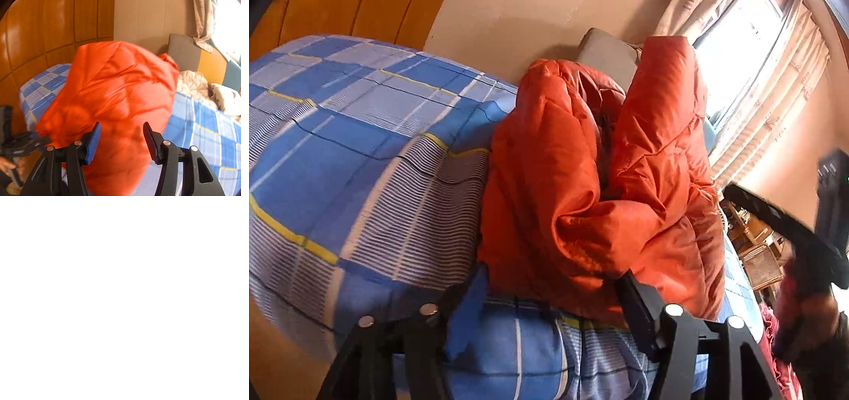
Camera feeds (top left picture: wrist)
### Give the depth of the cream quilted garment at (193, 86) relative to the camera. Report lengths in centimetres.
67.3 centimetres

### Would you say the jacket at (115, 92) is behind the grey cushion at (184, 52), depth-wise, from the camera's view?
nope

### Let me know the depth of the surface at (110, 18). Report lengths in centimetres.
114.7 centimetres

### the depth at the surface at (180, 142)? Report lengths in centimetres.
23.4 centimetres

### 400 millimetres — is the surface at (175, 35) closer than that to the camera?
nope

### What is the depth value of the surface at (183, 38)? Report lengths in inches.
28.3 inches

